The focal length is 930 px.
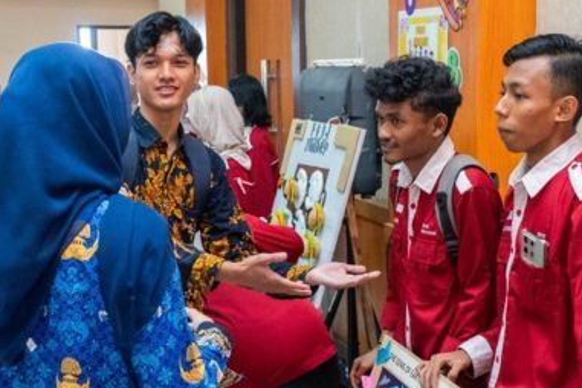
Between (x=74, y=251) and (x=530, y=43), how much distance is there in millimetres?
1167

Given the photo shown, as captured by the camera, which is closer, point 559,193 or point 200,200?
point 559,193

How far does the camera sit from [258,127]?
4755 millimetres

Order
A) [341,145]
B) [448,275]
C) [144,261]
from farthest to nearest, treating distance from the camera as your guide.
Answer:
[341,145] → [448,275] → [144,261]

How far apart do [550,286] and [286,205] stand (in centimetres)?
180

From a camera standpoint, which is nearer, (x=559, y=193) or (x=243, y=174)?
(x=559, y=193)

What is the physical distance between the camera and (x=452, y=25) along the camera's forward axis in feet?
10.2

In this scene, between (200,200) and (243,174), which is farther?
(243,174)

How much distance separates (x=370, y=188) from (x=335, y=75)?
1.77 feet

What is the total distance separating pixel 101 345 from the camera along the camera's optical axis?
4.22ft

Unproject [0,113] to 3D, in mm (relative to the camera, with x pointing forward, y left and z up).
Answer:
(1278, 385, 106)

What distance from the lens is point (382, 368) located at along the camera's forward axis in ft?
7.10

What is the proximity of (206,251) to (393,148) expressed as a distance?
573mm

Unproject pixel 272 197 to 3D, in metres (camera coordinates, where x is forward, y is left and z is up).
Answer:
(4.43, 0.08, -0.02)

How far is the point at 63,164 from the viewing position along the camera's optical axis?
1.26 metres

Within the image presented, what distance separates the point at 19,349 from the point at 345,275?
1203mm

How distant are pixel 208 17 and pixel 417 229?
478cm

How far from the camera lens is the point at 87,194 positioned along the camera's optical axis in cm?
128

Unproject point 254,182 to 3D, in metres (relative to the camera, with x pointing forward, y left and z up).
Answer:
(4.30, 0.17, 0.05)

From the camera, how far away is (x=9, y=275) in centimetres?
124

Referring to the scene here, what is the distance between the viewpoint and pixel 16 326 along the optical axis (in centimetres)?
126

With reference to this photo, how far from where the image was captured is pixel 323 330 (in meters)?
2.75

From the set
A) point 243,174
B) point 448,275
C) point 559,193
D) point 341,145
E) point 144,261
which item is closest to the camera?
point 144,261
